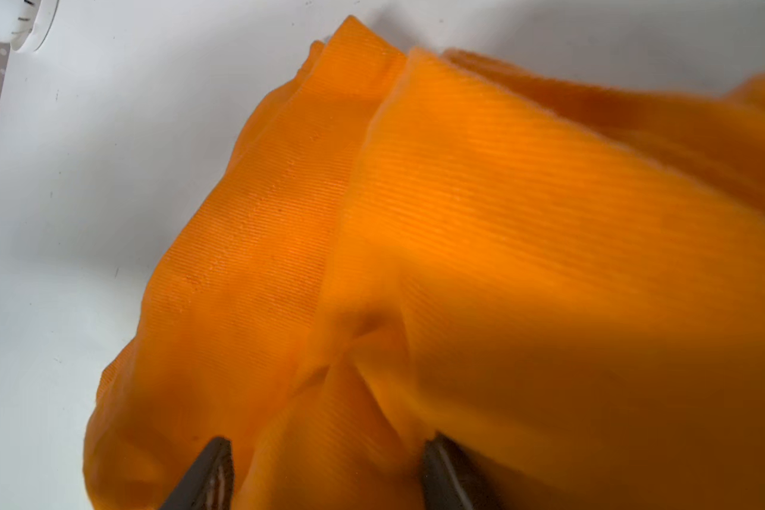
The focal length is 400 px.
Q1. Depth reading at the orange cloth at (580, 277)? Answer in a sentence.
A1. The picture puts the orange cloth at (580, 277) at a depth of 7.3 cm.

Q2. How far must I translate sideways so my jaws align with the orange cloth at (580, 277)? Answer in a sentence.
A2. The left/right displacement of the orange cloth at (580, 277) relative to the tool tip is 4.6 cm right.

